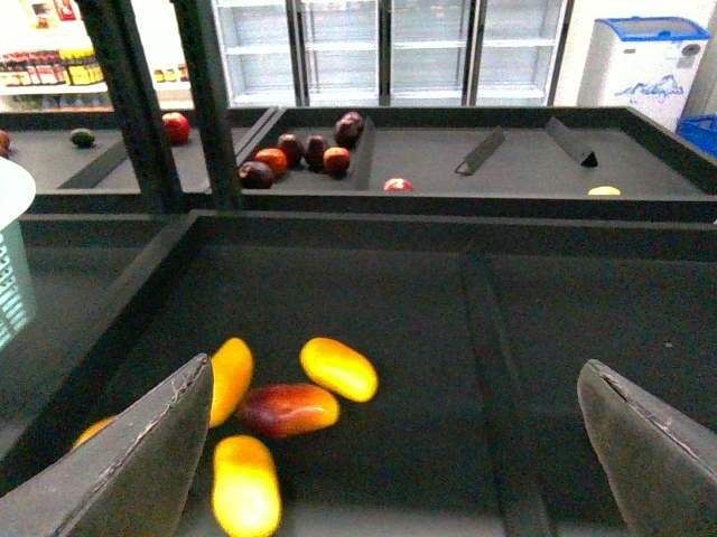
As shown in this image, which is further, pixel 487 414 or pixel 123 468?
pixel 487 414

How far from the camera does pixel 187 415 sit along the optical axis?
8.4cm

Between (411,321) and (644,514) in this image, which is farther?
(411,321)

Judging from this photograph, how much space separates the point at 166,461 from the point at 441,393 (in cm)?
53.2

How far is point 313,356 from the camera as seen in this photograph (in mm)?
576

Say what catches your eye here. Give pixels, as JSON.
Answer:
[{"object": "mango", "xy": [244, 490]}]

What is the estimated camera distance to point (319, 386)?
584 millimetres

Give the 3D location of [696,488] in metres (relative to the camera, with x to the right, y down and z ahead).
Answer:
(0.053, 0.034, 0.070)

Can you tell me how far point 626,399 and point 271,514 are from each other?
16.01 inches

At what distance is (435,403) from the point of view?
56.3 centimetres

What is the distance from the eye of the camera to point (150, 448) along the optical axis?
7.3cm

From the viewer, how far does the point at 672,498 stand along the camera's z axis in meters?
0.074

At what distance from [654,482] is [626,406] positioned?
1.3 cm

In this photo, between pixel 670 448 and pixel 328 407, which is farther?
pixel 328 407

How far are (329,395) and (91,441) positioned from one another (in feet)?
1.554

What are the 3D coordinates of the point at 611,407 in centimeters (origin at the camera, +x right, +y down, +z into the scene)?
(5.0, 2.7, 8.8)

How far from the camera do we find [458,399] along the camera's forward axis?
567 millimetres

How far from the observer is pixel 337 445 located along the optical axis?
0.510m
